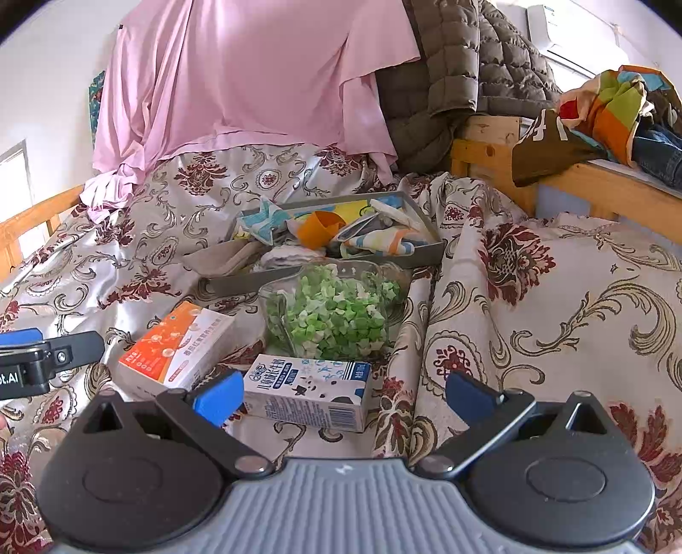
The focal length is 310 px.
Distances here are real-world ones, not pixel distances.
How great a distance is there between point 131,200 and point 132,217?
0.147 metres

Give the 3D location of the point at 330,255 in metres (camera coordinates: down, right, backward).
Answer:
(-0.061, -0.022, -0.472)

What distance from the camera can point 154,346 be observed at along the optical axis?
0.910 feet

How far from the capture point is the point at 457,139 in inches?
27.34

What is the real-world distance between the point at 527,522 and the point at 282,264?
444 mm

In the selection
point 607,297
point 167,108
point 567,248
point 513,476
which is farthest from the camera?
point 167,108

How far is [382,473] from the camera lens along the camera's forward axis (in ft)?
0.177

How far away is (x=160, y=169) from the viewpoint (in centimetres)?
74.8

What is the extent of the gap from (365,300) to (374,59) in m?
0.762

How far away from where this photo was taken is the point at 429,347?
0.887 ft

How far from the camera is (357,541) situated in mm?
37

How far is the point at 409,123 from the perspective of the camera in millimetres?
743

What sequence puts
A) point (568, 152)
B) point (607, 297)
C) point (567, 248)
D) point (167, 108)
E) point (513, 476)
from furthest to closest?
point (167, 108)
point (568, 152)
point (567, 248)
point (607, 297)
point (513, 476)

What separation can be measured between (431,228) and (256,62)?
929mm

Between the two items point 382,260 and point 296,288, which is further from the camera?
point 382,260

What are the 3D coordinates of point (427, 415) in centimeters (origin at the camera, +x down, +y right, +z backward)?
(8.7, 6.0, -21.5)

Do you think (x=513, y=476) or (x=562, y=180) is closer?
(x=513, y=476)

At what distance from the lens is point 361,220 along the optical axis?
439 mm

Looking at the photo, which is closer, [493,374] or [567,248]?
[493,374]

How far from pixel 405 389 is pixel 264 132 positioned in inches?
34.44

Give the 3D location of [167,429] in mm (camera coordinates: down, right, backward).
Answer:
(37, -50, -72)

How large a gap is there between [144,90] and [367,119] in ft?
2.888

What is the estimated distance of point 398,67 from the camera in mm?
694
